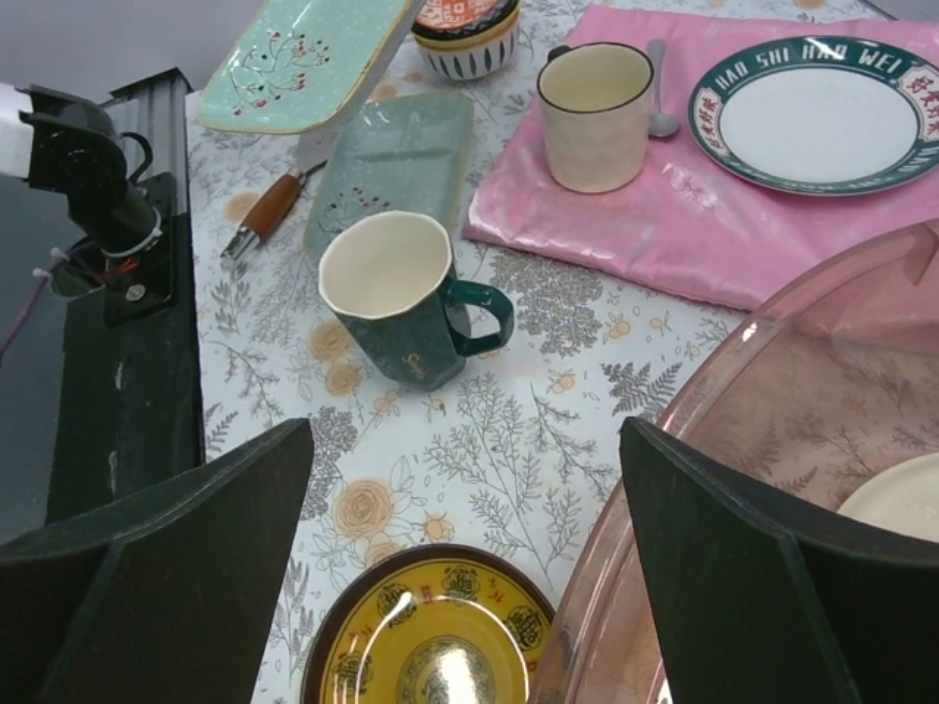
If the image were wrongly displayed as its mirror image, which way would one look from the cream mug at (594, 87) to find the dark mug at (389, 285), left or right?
right
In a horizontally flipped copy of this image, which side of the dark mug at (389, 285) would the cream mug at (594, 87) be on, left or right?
left
